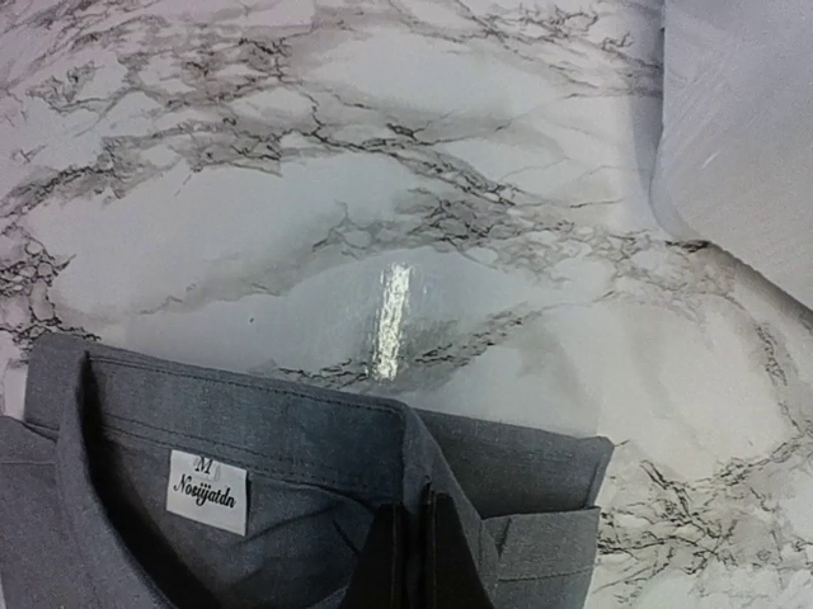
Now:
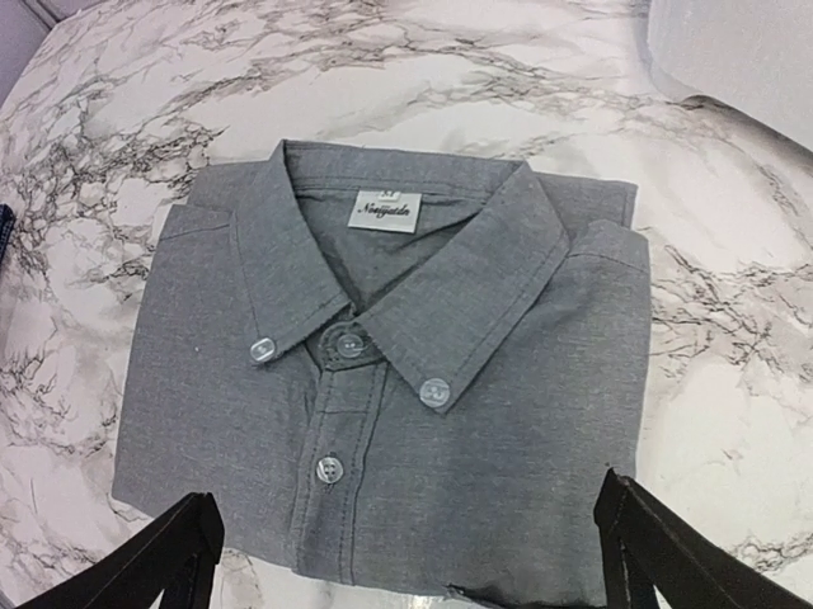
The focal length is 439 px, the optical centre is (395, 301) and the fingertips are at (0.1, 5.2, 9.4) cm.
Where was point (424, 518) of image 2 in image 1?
out of view
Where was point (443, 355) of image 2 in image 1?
out of view
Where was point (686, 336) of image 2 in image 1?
[647, 559]
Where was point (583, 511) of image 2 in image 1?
out of view
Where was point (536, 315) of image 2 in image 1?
out of view
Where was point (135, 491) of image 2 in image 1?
out of view
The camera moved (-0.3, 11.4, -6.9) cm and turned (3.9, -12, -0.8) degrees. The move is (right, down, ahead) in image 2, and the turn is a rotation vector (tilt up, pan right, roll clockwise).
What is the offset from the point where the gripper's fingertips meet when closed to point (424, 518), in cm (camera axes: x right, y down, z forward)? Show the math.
Match in image 1: out of view, so can't triangulate
Depth by eye ≈ 16.0 cm
Right of the camera ≈ 1.2 cm
Down from the camera ≈ 8.7 cm
Offset = (right, down, depth) - fingertips = (1.2, 8.7, 16.0) - (0.1, 5.2, 9.4) = (1.1, 3.5, 6.6) cm
Between the fingers? no
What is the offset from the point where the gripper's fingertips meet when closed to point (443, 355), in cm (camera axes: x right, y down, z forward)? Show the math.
Match in image 1: out of view, so can't triangulate
Depth by eye ≈ 17.7 cm
Right of the camera = (x - centre x) × depth / focal length = (443 - 395) × 17.7 / 439 = 1.9 cm
Down from the camera = (y - centre y) × depth / focal length = (355 - 301) × 17.7 / 439 = 2.2 cm
Offset = (right, down, depth) - fingertips = (1.9, 2.2, 17.7) - (0.1, 5.2, 9.4) = (1.8, -3.0, 8.3) cm
Between the fingers? no
